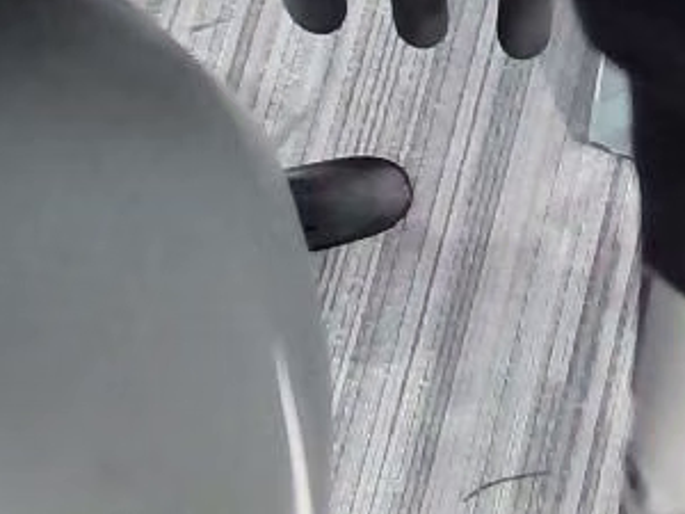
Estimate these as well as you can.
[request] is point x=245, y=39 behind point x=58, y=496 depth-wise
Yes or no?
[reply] Yes.
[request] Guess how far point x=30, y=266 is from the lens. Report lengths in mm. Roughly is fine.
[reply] 120
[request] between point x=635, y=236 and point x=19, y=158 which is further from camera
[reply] point x=635, y=236
